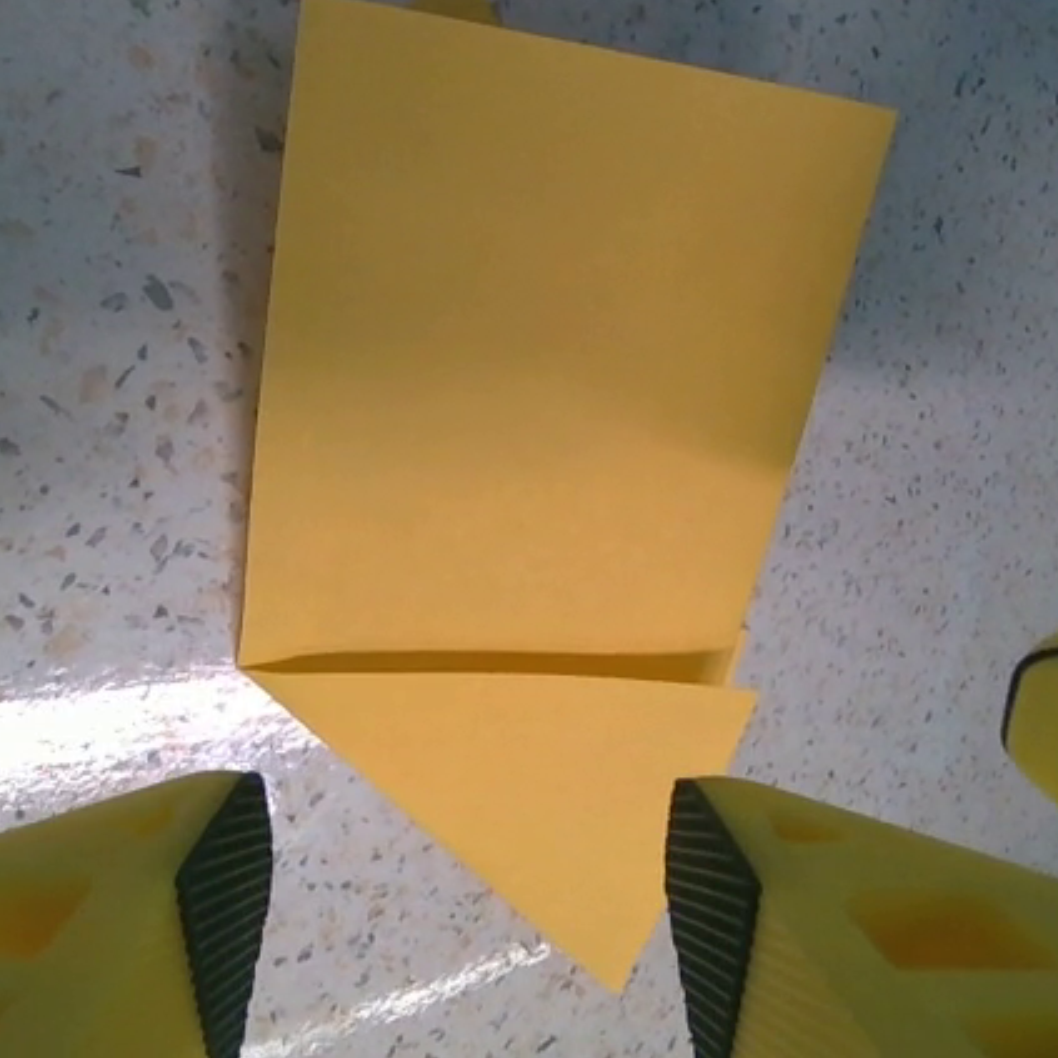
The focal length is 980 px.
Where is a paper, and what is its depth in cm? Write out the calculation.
Position in the image: (531, 388)
Edges: (413, 820), (601, 47)
Size in the image = √((601 − 413)² + (820 − 47)²) = 796 px
Actual size ≈ 13.0 cm
Distance from the camera = focal length × actual size ÷ size in the image = 980 × 13.0 ÷ 796 = 16.0 cm
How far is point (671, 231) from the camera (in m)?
0.148
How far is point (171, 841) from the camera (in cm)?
7.3
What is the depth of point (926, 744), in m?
0.290
